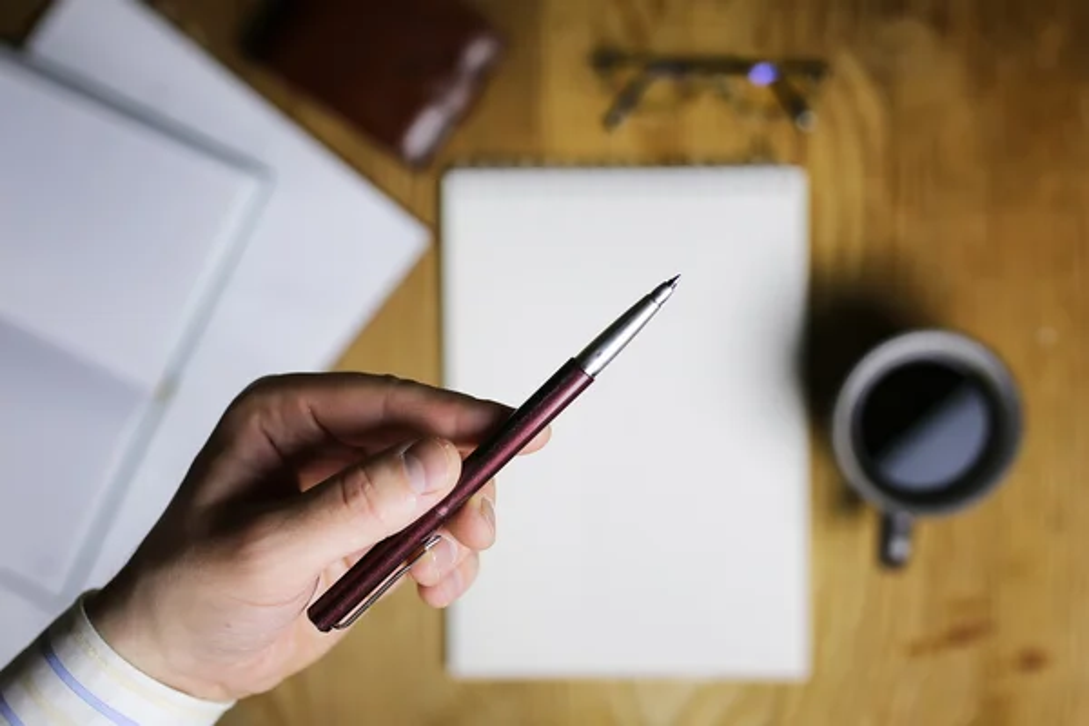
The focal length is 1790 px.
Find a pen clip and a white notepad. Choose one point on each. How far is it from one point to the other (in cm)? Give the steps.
Pen clip: at (387, 583), depth ≈ 53.2 cm
White notepad: at (652, 425), depth ≈ 65.5 cm
Offset in the image plane ≈ 9.6 cm
Depth offset = 65.5 - 53.2 = 12.3 cm
Total distance = √(offset in the image plane² + depth offset²) = √(9.6² + 12.3²) = 15.6 cm
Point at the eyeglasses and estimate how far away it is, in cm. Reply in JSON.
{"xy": [716, 75], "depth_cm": 65.1}
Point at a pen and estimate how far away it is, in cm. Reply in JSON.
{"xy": [478, 472], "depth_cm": 51.1}
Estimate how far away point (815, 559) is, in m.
0.657
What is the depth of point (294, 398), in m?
0.559
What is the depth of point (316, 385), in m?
0.558
